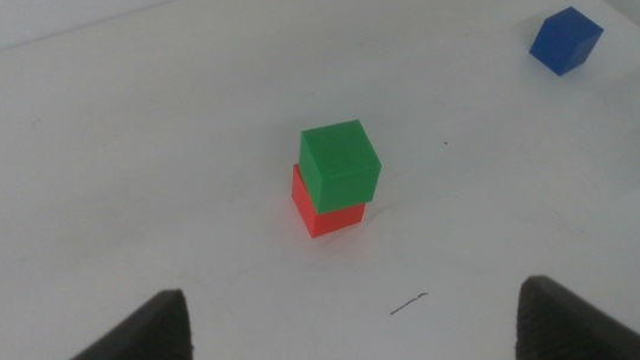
Input: Would you say pixel (x=377, y=117) or pixel (x=591, y=291) is farther from the camera?
Output: pixel (x=377, y=117)
Input: What's the distance from my viewpoint to pixel (x=17, y=108)? (in centimetres) Don't use digits.
Output: fifty-eight centimetres
Input: Give an estimate of the distance between pixel (x=159, y=224) and pixel (x=485, y=187). (in centimetres) Don't use digits.
Output: thirty-two centimetres
Input: From where the camera stands, is pixel (x=564, y=357) or pixel (x=485, y=187) closer?
Output: pixel (x=564, y=357)
Input: Where along the depth axis is pixel (x=159, y=224), counting from the camera? (in centimetres) Don't use digits.
Output: fifty centimetres
Input: Measure pixel (x=17, y=108) to pixel (x=92, y=293), straight line. (in centimetres) Don't use digits.
Output: twenty-four centimetres
Input: Depth of pixel (x=92, y=293) from the viewer? (in centimetres) Don't use digits.
Output: forty-five centimetres
Input: Distance between pixel (x=591, y=291) and pixel (x=564, y=357) please
(in centimetres) Don't use digits.
Output: forty-four centimetres
